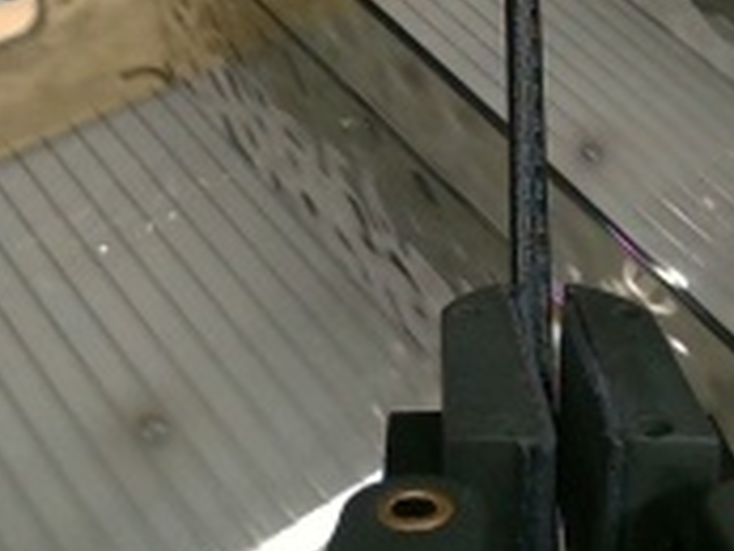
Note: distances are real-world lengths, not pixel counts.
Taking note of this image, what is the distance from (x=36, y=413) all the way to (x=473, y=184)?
0.446ft

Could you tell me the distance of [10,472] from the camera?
249mm

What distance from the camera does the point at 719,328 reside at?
191 mm

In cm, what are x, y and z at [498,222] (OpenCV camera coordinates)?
(3.1, -1.2, 21.3)

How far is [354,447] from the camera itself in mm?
255

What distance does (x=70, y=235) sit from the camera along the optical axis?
29.3 cm

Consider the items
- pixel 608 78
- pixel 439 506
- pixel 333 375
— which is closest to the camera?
pixel 439 506

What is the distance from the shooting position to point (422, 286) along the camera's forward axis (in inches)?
10.01

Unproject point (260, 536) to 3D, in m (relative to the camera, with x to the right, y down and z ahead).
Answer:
(-0.027, 0.068, 0.240)

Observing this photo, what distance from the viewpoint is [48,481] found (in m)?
0.25

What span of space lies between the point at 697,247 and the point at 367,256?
114 millimetres

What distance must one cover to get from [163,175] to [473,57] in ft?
0.41

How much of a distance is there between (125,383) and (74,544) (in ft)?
0.15

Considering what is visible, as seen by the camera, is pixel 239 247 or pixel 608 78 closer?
pixel 239 247

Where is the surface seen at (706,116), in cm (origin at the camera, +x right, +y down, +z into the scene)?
(12.7, -6.0, 33.6)

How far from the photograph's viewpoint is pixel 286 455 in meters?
0.25

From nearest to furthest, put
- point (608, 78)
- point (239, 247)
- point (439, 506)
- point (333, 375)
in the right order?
point (439, 506)
point (333, 375)
point (239, 247)
point (608, 78)

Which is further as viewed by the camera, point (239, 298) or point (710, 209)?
point (710, 209)

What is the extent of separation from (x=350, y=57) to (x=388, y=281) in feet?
0.21

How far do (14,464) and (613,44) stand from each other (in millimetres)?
259

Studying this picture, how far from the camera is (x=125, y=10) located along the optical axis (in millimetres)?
309

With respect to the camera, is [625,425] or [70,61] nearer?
[625,425]

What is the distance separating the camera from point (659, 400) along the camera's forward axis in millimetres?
79
